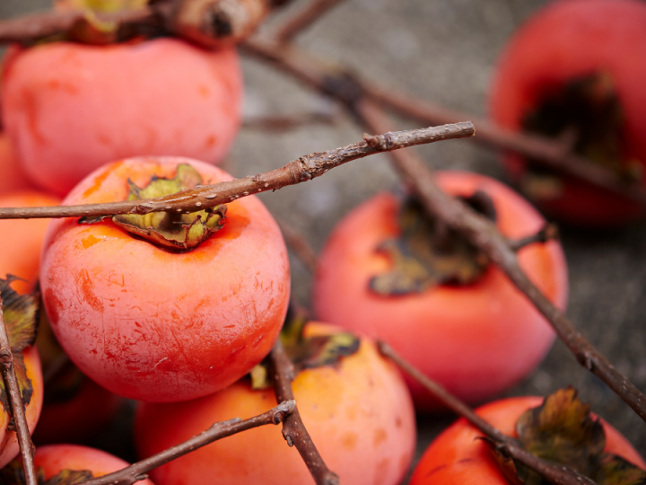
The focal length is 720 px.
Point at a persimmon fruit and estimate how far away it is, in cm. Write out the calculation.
Pixel: (164, 292)
Opposite edges: (40, 268), (284, 313)
Size in pixels = √((284 − 40)² + (313 − 268)²) = 248 px
Real size ≈ 5.8 cm
Depth = focal length × real size ÷ size in pixels = 720 × 5.8 ÷ 248 = 16.8 cm
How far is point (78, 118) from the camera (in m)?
0.21
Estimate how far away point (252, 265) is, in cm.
16.9
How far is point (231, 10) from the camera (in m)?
0.22
